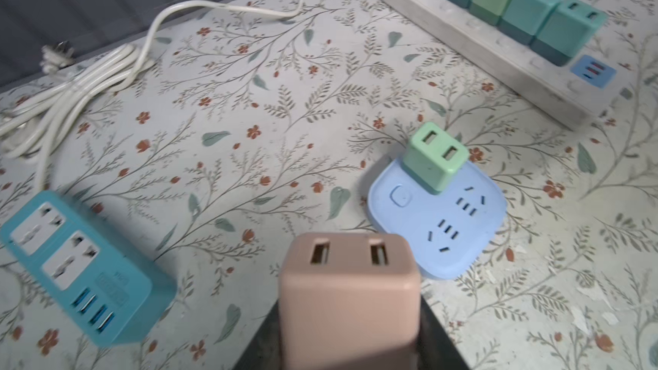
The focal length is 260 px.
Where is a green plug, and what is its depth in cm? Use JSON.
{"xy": [435, 156], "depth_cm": 18.5}
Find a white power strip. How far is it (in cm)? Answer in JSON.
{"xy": [574, 101], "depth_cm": 25.4}
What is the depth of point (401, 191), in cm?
22.3
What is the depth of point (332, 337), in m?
0.070
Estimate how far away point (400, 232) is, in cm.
20.9
